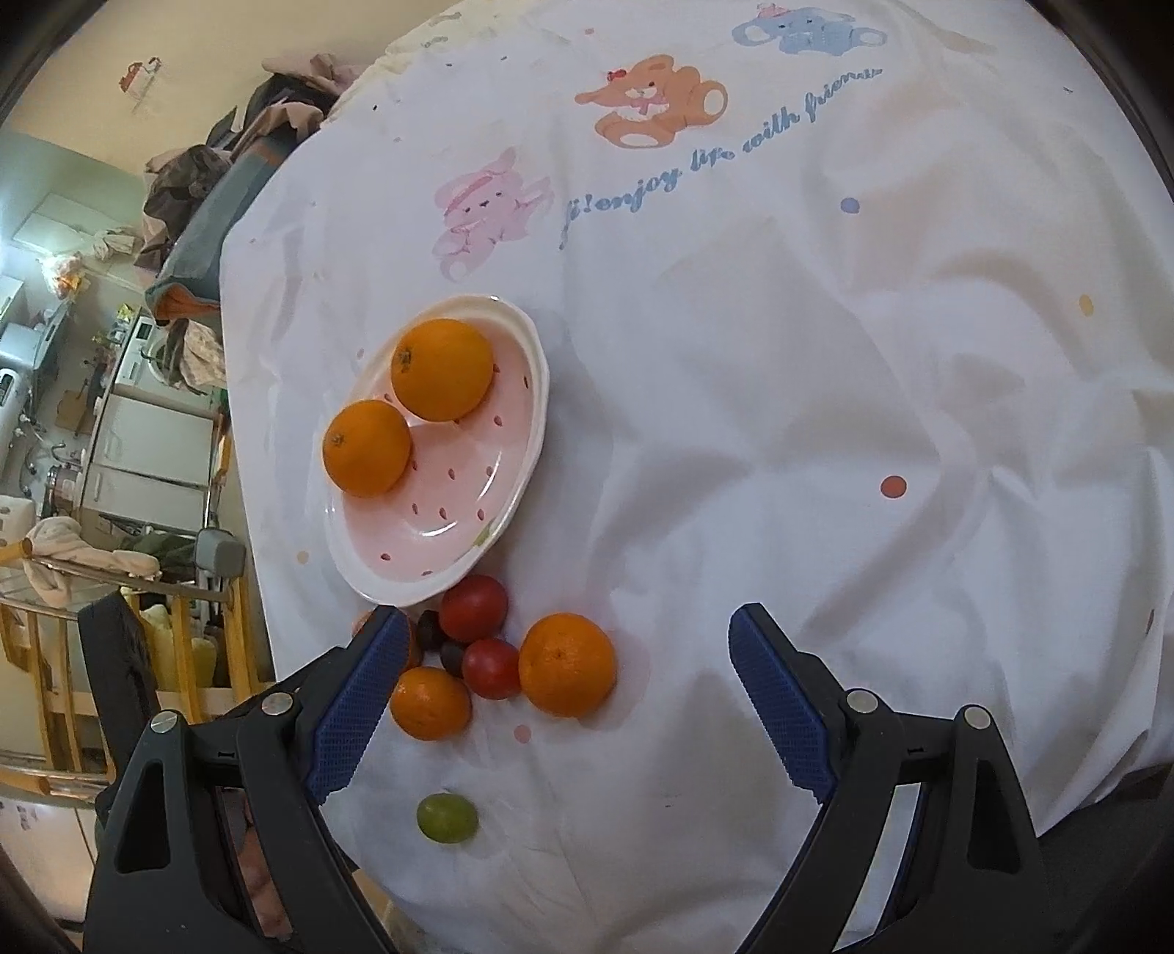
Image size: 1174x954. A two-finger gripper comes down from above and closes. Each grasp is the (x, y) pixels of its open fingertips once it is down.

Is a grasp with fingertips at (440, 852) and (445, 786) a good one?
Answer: Yes

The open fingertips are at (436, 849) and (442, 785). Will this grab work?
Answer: Yes

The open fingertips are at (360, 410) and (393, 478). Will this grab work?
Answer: Yes

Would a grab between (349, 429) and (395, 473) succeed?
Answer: Yes

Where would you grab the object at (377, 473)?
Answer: [[350, 511], [393, 389]]

